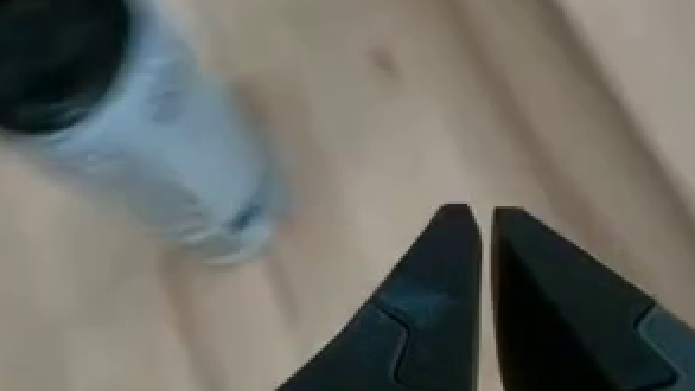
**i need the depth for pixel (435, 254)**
88 mm

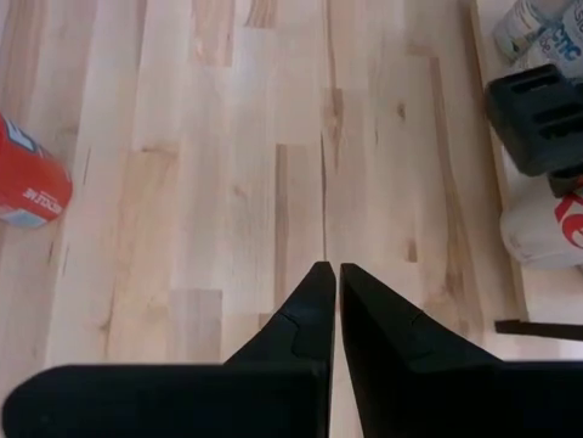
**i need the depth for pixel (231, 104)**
381 mm

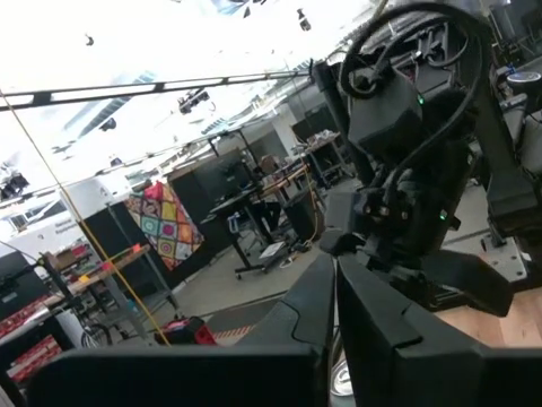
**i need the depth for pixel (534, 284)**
525 mm

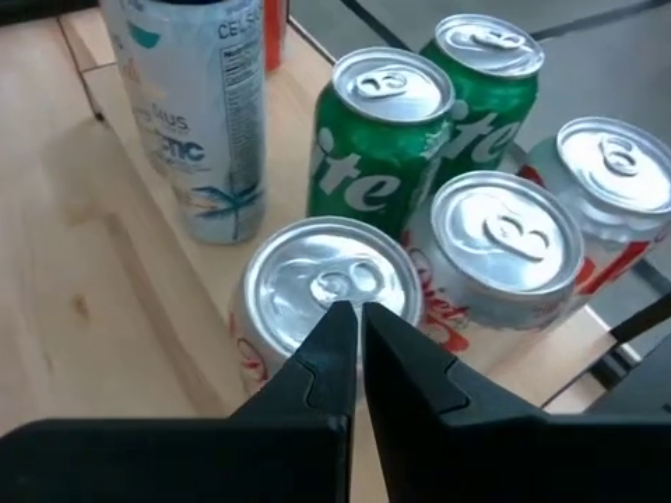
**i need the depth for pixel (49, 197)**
352 mm

